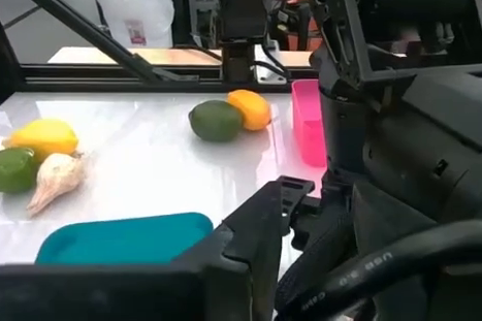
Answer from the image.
Is the yellow fruit seen at (250, 103) within 5cm of the gripper's line of approach? -> no
am i left of the green fruit seen at (216, 118) -> no
Along the gripper's axis, how far is the green fruit seen at (216, 118) ahead of the jaws in cm? -> approx. 33.1cm
if the hand moves 20cm straight ahead, does it still fall short of the yellow fruit seen at (250, 103) -> yes
The gripper must shift which way to line up with the garlic bulb seen at (60, 178), left or right? -> left
